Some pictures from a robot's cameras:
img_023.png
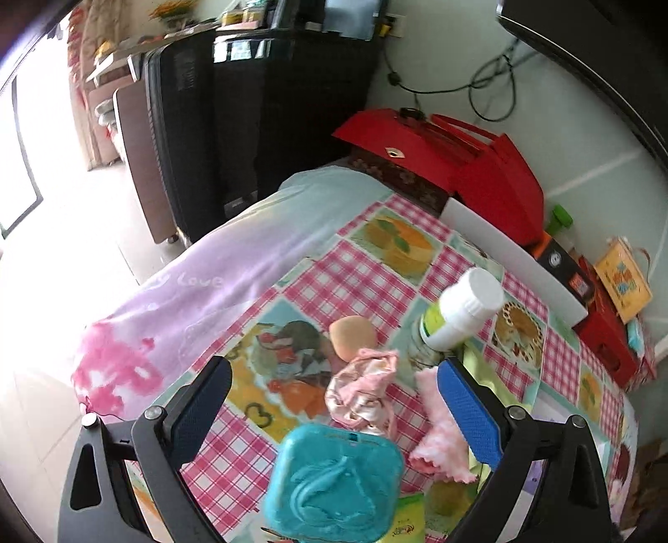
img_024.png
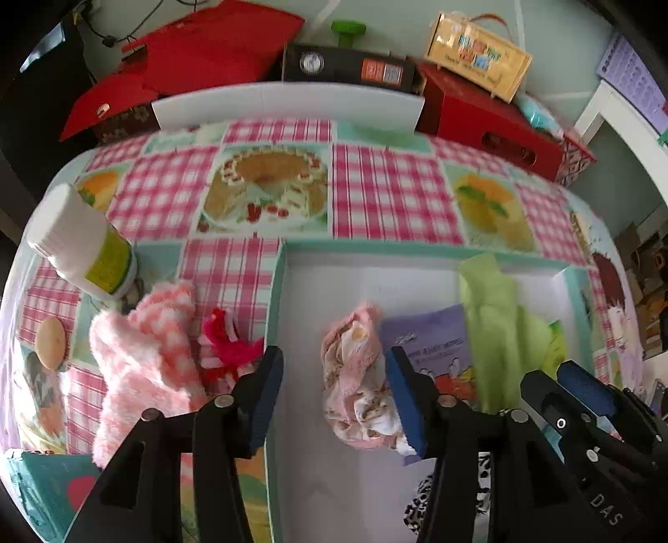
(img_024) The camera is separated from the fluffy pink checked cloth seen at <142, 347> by twelve centimetres.
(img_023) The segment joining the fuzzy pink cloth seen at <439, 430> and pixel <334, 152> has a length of seventy centimetres.
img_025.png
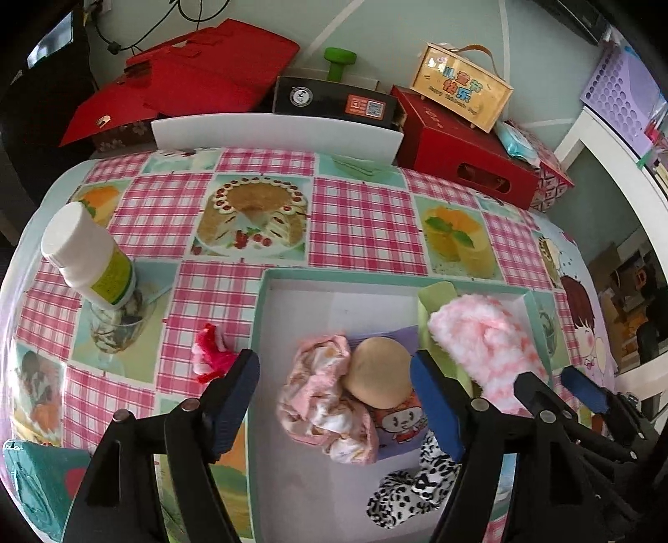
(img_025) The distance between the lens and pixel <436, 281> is twenty-two centimetres.
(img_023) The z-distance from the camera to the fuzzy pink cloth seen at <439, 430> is nineteen centimetres.
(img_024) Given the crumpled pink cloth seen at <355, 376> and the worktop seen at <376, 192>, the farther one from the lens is the worktop.
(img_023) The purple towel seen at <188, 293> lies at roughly twenty-six centimetres from the camera.
